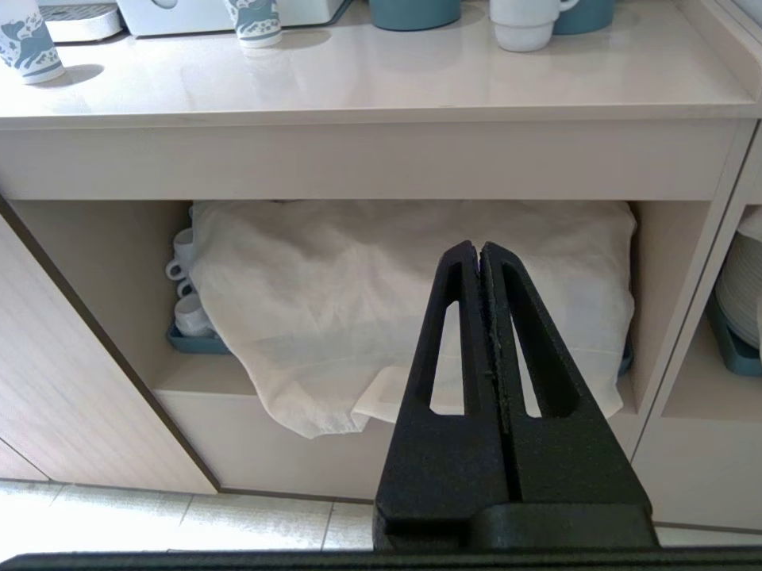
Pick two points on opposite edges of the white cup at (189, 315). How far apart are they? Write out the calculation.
Physical size ≈ 7.4 cm
Endpoints: (181, 298), (199, 336)
Apparent size = sqrt((199 - 181)^2 + (336 - 298)^2) = 42 px
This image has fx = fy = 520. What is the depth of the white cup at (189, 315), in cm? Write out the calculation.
Distance from the camera = focal length * physical size / apparent size = 520 * 7.4 / 42 = 91.6 cm
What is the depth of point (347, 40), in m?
0.634
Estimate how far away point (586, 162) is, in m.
0.500
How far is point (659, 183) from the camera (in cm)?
50.9
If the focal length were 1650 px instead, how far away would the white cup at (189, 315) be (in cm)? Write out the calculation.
Distance from the camera = focal length * physical size / apparent size = 1650 * 7.4 / 42 = 290.7 cm
